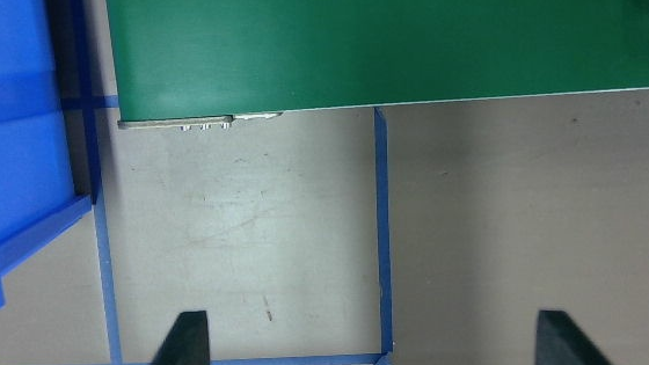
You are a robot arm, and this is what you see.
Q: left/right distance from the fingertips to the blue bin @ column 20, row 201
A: Left: 23.0 cm.
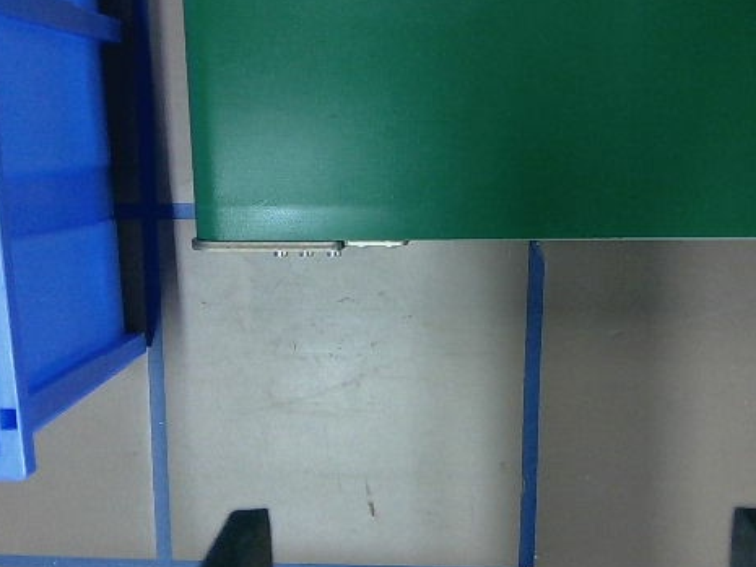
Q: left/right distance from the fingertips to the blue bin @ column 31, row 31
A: Left: 21.8 cm.
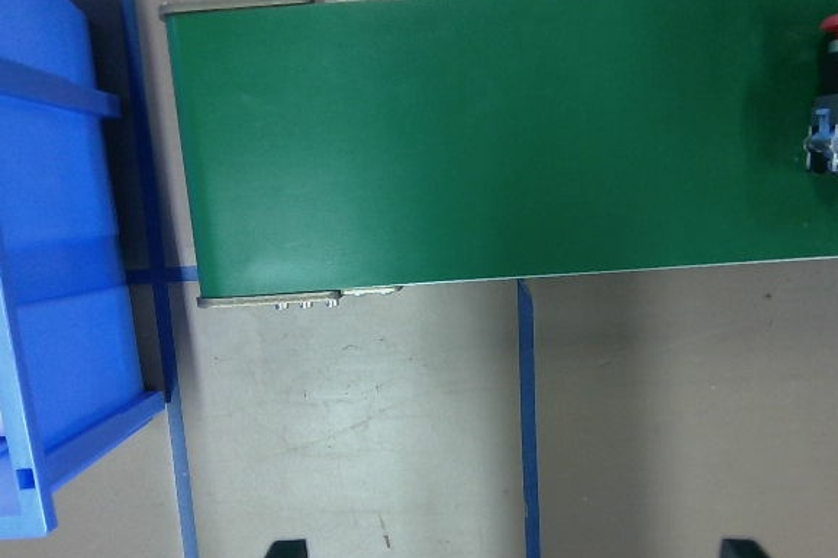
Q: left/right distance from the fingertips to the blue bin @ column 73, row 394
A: Left: 23.0 cm.
